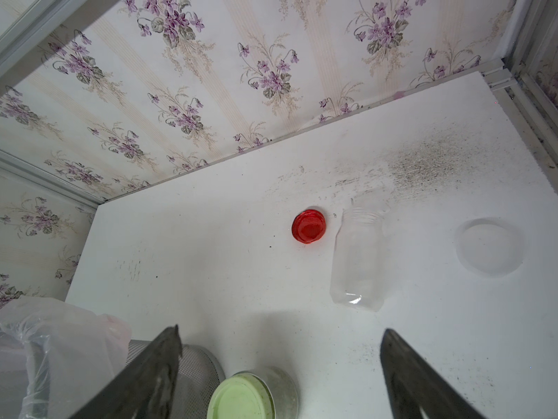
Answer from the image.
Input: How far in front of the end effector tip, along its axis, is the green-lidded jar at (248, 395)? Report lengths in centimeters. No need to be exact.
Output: 9 centimeters
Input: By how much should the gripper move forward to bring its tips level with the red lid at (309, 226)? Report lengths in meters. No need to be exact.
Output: 0.32 meters
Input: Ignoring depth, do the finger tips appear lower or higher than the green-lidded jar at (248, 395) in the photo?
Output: higher
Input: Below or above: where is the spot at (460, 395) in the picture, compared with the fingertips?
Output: below
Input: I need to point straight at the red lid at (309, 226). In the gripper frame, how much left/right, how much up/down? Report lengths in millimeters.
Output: right: 58 millimeters; down: 140 millimeters
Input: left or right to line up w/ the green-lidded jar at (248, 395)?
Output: left
